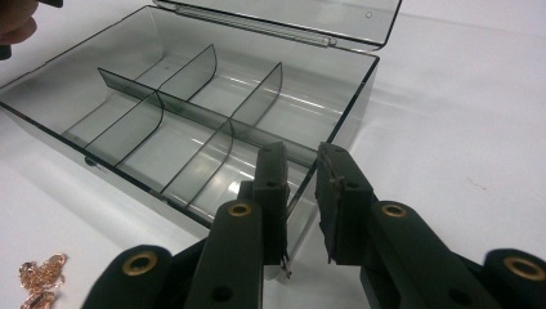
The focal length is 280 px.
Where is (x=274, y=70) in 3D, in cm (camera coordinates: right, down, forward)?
(0.2, -5.4, 18.0)

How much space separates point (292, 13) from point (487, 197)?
0.146 m

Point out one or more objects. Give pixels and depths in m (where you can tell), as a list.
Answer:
- chain [40,276]
- box [195,129]: 0.184 m

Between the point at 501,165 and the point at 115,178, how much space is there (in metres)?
0.201

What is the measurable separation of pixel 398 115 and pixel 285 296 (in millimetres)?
134

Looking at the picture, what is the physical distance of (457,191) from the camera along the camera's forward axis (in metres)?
0.148

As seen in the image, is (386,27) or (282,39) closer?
(386,27)

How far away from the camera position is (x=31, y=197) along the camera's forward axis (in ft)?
0.542

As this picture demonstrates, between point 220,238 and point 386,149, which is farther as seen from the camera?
point 386,149

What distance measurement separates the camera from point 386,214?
6.7cm

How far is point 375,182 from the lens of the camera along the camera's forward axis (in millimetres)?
155

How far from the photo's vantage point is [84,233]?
14.8cm

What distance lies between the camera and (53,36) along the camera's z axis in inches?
11.56

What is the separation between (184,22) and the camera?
0.205 meters

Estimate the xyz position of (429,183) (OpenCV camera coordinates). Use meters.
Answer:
(0.086, 0.016, 0.152)

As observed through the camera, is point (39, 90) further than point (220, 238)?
Yes

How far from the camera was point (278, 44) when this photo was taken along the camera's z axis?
177 millimetres

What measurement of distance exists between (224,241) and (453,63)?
0.235 metres
